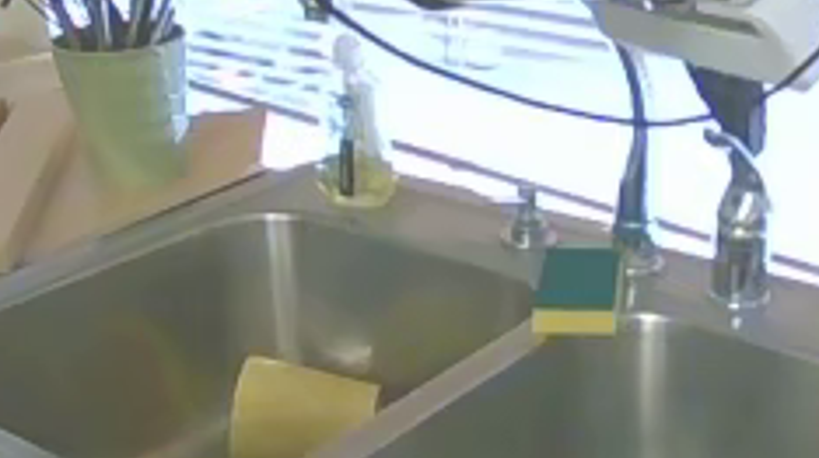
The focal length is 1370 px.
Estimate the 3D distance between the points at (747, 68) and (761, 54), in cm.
2.4
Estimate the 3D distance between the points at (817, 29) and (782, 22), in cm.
2.9
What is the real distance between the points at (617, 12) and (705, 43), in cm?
8.3
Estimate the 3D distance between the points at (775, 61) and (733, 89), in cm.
7.7
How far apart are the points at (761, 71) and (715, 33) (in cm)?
3.9
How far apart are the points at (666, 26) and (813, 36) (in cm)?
11.7
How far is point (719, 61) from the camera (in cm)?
90.1
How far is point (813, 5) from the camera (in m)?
0.835
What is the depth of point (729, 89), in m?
0.932
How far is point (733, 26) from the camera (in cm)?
86.4
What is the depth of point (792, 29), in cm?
82.9
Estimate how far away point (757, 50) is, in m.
0.860
